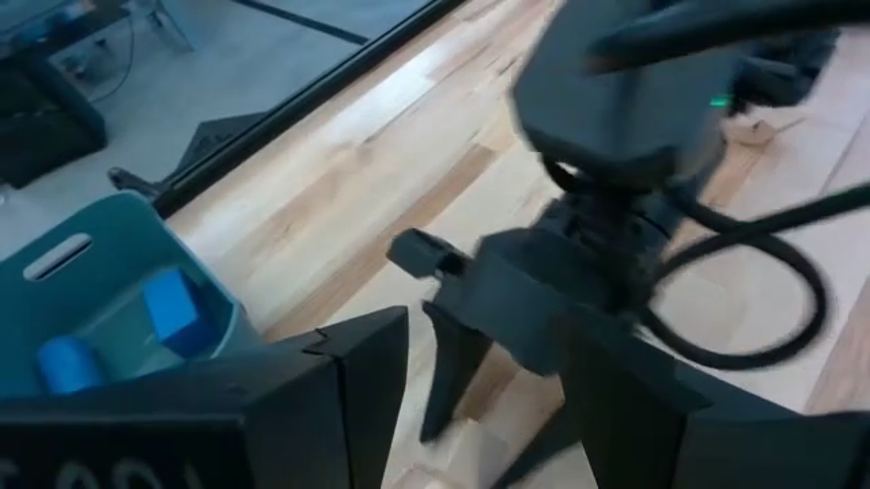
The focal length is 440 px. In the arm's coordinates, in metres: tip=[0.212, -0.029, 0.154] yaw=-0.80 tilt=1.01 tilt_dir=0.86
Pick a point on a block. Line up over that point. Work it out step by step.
Block: pixel (185, 332)
Going straight down, the gripper lands at: (505, 474)
Gap right in the picture ≈ -0.217 m
Gap up in the picture ≈ 0.094 m
Picture right, in the arm's axes = (cos(yaw), sin(yaw)) = (cos(-0.80), sin(-0.80)) = (0.697, -0.717)
Picture up, in the arm's axes = (-sin(yaw), cos(yaw)) = (0.717, 0.697)
Move = gap right * picture right + gap up * picture up = -0.217 * (0.697, -0.717) + 0.094 * (0.717, 0.697) = (-0.084, 0.221) m
Goal = tip + move = (0.212, -0.029) + (-0.084, 0.221) = (0.128, 0.192) m
Length of the move = sqrt((-0.084)^2 + 0.221^2) = 0.236 m
Lined up before the move (within 0.02 m)? 0.236 >= 0.02, so no
